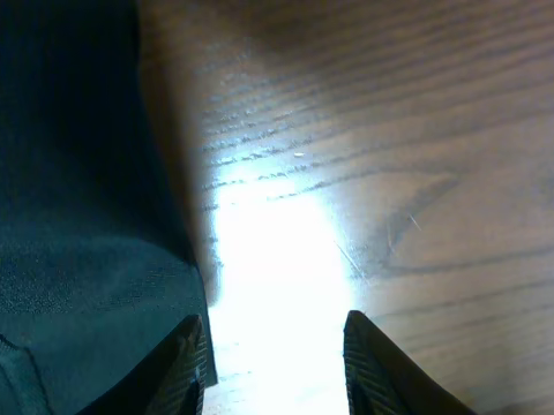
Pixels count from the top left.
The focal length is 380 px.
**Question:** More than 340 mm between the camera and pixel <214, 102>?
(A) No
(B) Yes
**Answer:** (A)

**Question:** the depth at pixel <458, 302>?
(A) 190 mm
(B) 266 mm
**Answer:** (A)

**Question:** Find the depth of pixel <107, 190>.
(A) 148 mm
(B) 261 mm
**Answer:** (A)

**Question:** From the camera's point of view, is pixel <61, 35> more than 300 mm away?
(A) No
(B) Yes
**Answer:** (A)

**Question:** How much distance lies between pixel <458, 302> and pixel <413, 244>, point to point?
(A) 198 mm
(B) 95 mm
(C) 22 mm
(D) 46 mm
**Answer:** (D)

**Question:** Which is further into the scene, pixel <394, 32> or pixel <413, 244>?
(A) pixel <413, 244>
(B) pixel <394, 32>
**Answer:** (A)

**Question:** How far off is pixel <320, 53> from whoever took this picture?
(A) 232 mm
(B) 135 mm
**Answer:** (B)

